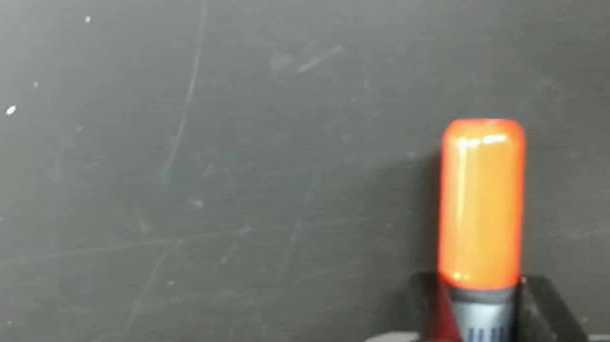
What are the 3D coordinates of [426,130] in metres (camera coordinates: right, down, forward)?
(0.030, -0.010, 0.183)

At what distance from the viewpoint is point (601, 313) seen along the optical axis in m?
0.19

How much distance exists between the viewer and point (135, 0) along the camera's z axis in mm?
180

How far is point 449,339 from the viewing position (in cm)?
13.2

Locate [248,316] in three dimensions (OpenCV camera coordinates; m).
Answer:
(-0.014, 0.037, 0.186)

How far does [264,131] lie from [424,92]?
4.0 cm

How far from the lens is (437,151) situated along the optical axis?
18.3 cm

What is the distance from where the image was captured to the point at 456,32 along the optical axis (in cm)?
18.1

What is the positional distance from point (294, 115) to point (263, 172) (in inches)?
0.63

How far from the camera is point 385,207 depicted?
184 mm

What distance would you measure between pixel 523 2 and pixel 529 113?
2.7 cm

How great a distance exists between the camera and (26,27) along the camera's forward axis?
0.590 feet

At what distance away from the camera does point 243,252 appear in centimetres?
18.5

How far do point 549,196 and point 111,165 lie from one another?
0.11m

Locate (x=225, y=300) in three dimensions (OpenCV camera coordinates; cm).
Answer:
(-2.0, 3.3, 18.6)

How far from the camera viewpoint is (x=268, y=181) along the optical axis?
0.18m

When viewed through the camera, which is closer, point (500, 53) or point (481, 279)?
point (481, 279)

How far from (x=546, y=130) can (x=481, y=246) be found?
42 mm

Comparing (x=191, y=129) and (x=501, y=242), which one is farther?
(x=191, y=129)

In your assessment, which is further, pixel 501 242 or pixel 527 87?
pixel 527 87
